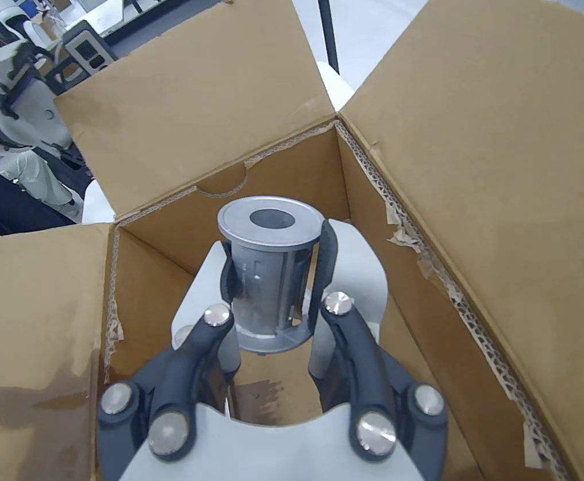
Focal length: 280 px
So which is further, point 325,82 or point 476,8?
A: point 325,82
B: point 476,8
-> A
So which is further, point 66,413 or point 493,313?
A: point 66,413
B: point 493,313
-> A
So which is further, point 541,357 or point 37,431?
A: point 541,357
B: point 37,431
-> B
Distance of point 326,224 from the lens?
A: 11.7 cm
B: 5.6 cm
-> A
